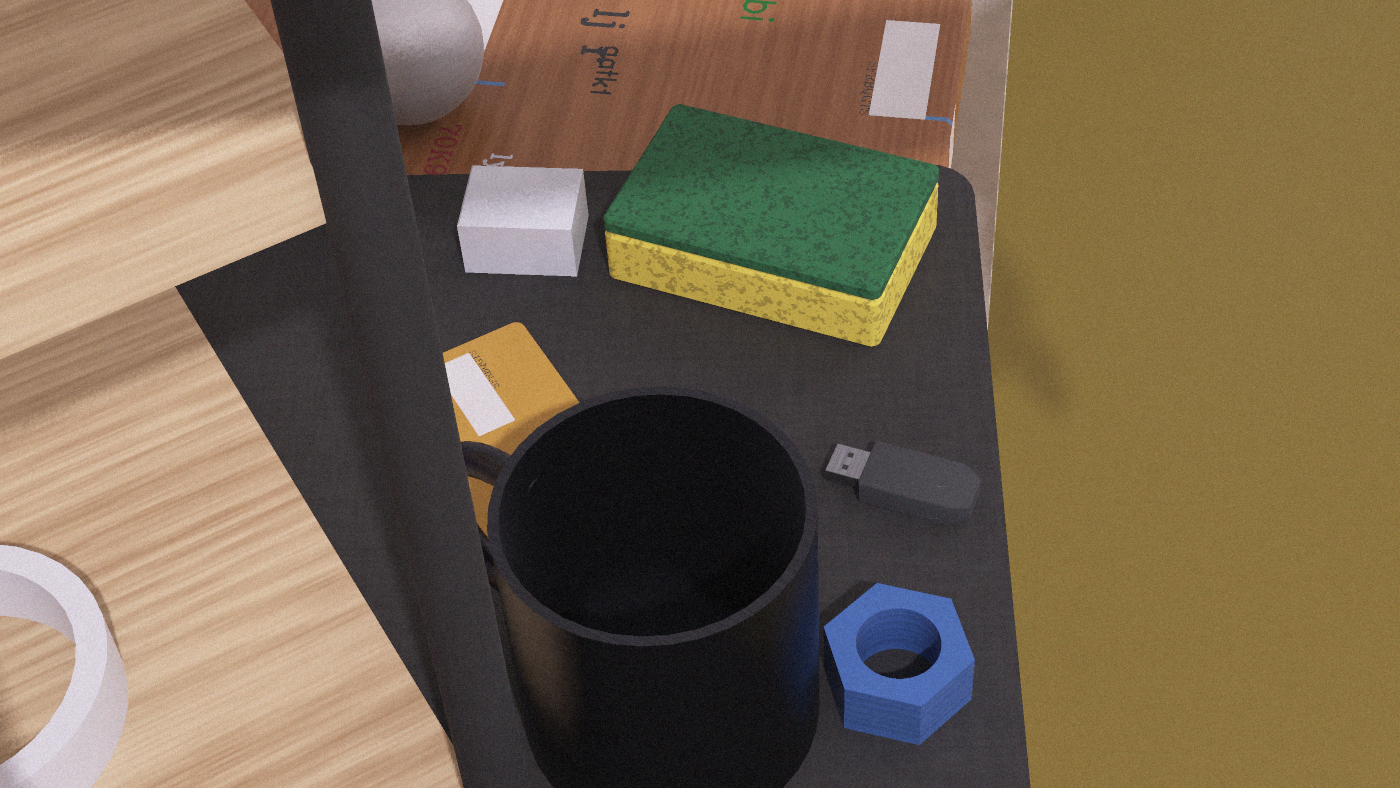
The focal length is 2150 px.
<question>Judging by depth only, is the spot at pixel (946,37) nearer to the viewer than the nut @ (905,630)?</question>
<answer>no</answer>
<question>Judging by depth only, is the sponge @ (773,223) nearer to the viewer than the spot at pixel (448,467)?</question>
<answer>no</answer>
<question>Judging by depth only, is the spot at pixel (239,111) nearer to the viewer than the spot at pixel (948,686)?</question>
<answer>yes</answer>
